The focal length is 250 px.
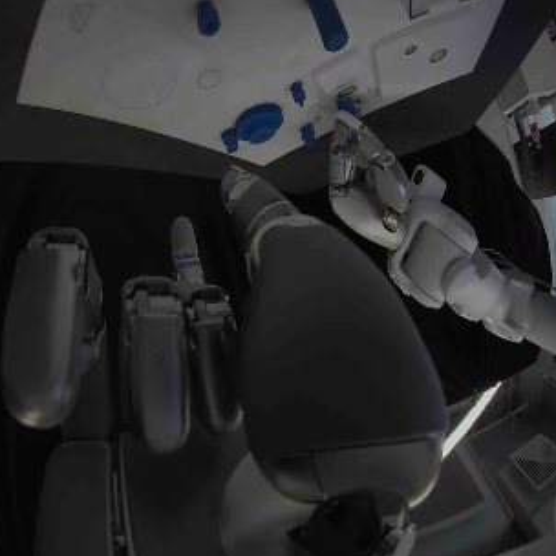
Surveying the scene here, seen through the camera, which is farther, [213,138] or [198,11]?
[213,138]

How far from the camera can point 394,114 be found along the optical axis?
0.383m

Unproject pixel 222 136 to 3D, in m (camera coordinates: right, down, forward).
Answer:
(-0.068, -0.143, 0.281)

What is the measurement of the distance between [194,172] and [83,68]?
270 millimetres

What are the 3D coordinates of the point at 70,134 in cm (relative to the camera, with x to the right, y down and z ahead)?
(-20.1, -11.2, 16.6)

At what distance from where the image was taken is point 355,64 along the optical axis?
0.212 metres

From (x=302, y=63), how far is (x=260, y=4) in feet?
0.325

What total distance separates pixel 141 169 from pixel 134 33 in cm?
21.5

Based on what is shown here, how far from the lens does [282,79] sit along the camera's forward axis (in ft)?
0.726

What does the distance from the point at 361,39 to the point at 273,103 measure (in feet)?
0.380

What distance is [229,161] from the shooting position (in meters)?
0.391

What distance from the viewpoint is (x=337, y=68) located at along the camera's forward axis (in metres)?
0.212

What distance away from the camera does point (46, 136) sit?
0.149 meters

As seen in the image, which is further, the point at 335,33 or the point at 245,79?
the point at 245,79

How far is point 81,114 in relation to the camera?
0.151m

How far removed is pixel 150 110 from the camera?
19.2 centimetres

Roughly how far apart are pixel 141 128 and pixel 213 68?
0.099 meters

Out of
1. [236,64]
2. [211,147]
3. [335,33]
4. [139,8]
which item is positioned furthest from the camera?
[211,147]

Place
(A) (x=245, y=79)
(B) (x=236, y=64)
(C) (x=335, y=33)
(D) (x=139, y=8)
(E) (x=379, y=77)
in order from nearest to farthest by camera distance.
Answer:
(D) (x=139, y=8), (C) (x=335, y=33), (B) (x=236, y=64), (A) (x=245, y=79), (E) (x=379, y=77)

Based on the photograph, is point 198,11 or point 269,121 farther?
point 269,121

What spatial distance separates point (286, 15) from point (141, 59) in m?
0.109

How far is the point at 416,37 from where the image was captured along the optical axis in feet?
0.592

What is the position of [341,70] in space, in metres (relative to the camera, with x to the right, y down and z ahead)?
(0.071, -0.171, 0.217)
